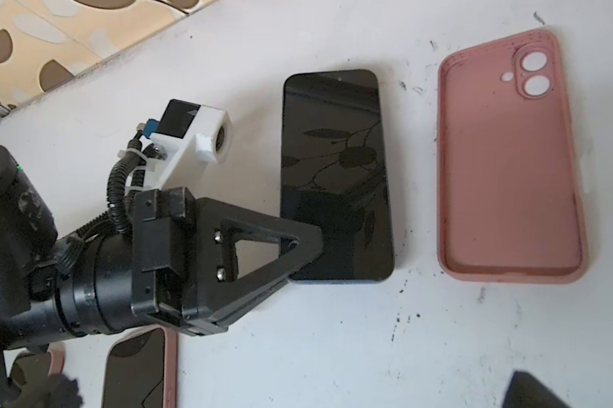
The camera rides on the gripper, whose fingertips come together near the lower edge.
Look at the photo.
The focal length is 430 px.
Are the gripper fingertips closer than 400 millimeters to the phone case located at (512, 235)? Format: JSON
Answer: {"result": true}
